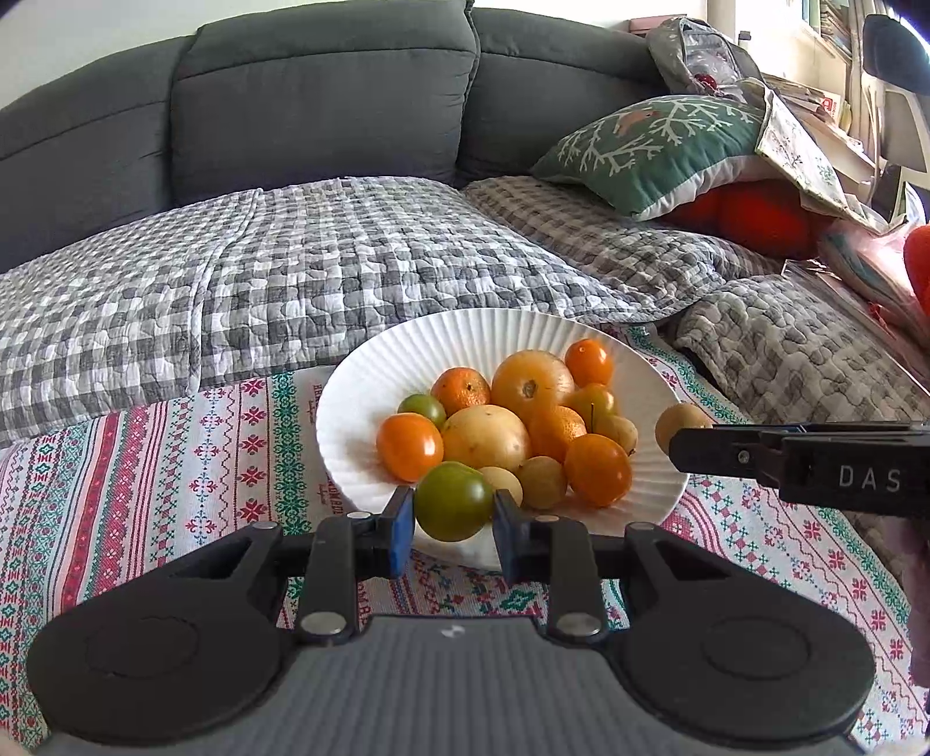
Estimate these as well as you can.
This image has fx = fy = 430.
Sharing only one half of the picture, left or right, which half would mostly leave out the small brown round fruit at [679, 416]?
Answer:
left
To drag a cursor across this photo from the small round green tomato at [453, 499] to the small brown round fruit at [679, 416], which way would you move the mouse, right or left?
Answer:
right
